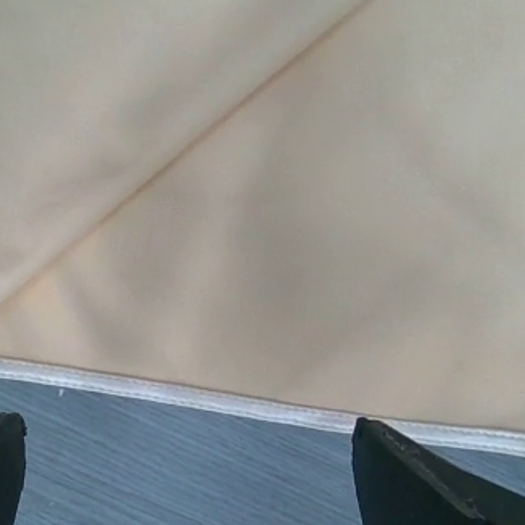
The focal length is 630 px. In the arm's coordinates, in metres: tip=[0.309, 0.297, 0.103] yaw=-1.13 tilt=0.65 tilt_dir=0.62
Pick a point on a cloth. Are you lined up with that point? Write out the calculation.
Cloth: pixel (311, 198)
Spot straight below the gripper: (221, 353)
Gap right in the picture ~ 0.030 m
Gap up in the picture ~ 0.055 m
Picture right, in the arm's axes = (cos(yaw), sin(yaw)) = (cos(-1.13), sin(-1.13)) = (0.427, -0.904)
Picture up, in the arm's axes = (-sin(yaw), cos(yaw)) = (0.904, 0.427)
Move = gap right * picture right + gap up * picture up = 0.030 * (0.427, -0.904) + 0.055 * (0.904, 0.427) = (0.063, -0.004) m
Goal = tip + move = (0.309, 0.297) + (0.063, -0.004) = (0.372, 0.293) m
Length of the move = sqrt(0.063**2 + (-0.004)**2) = 0.063 m
Lined up (within 0.02 m)? 0.063 >= 0.02, so no
